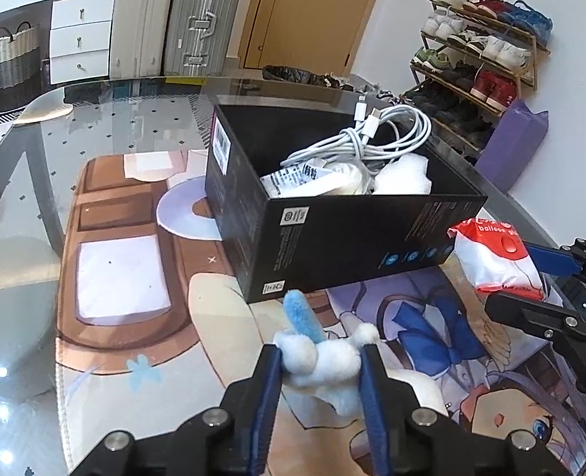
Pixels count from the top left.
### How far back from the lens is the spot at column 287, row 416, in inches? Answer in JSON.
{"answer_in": 5.6}

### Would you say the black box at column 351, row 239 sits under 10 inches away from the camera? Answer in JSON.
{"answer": true}

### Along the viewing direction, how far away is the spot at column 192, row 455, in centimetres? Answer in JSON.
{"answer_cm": 5.9}

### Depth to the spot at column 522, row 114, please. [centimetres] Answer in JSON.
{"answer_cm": 107.5}

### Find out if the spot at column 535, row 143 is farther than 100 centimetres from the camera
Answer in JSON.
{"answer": true}

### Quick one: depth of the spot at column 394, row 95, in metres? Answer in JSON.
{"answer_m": 2.047}

